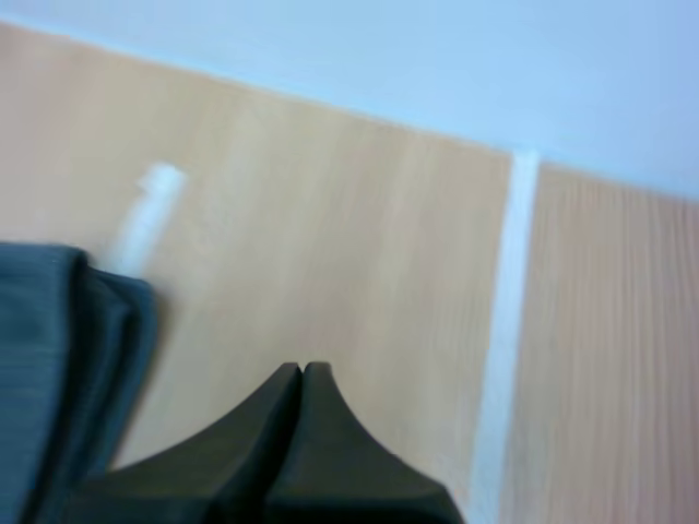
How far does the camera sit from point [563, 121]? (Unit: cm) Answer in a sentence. Looking through the camera, point [563, 121] is about 18.7 centimetres away.
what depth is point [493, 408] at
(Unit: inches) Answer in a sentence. Relative to the camera, point [493, 408] sits at a depth of 6.2 inches.
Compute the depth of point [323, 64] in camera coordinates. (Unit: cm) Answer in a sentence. Measured from the camera, point [323, 64] is 19.2 centimetres away.
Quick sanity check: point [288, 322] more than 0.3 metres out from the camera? Nope.
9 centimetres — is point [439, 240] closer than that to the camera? Nope.
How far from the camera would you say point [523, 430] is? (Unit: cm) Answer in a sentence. The range from the camera to point [523, 430] is 15.6 centimetres.
